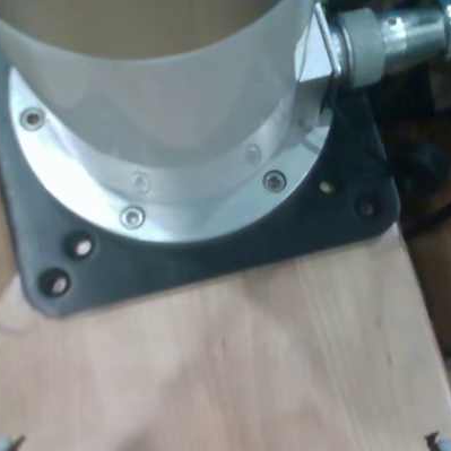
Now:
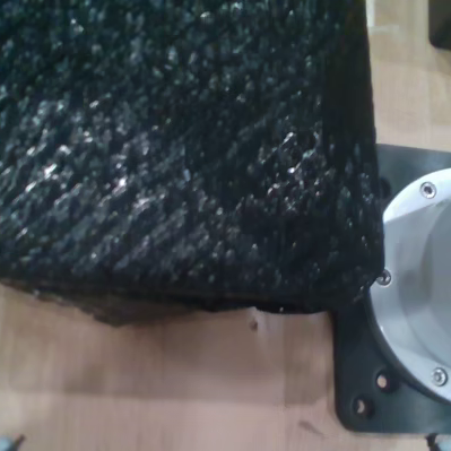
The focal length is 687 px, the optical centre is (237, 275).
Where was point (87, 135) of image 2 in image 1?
out of view
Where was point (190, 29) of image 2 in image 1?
out of view
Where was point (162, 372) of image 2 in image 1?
out of view
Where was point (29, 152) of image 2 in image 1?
out of view
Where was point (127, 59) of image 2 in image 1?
out of view
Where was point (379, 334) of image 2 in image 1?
[45, 190]
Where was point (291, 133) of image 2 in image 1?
out of view
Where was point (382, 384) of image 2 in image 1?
[84, 250]
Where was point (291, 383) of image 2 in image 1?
out of view
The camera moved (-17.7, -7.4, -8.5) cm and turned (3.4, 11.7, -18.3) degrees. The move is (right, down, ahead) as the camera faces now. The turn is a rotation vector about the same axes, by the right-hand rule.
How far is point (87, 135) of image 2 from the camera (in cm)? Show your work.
In image 1: out of view, so can't triangulate
Depth by eye: about 21.9 cm
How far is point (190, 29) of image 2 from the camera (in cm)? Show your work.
In image 1: out of view, so can't triangulate
Depth by eye: about 24.0 cm
